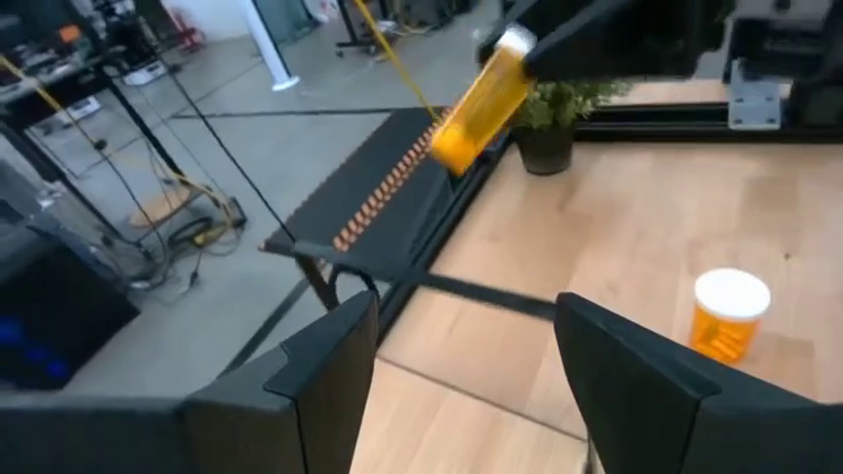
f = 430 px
Question: Would it be a mistake to describe the white cap at <730, 291> as being to the right of the orange medicine bottle at <502, 86> in this photo?
Answer: No.

Question: Pick the item nearer the photo's left edge: the white cap at <730, 291> or the orange medicine bottle at <502, 86>?
Answer: The orange medicine bottle.

Question: After applying np.flipud to the image, which would appear higher, the orange medicine bottle at <502, 86> or the white cap at <730, 291>?
Answer: The white cap.

Question: Suppose the image is mirrored top-to-bottom; is the orange medicine bottle at <502, 86> then positioned higher in it than the white cap at <730, 291>?
Answer: No.

Question: Judging sizes from this photo as if everything were the same distance away, would you underestimate or overestimate the size of the orange medicine bottle at <502, 86> relative to the white cap at <730, 291>?
Answer: Overestimate.

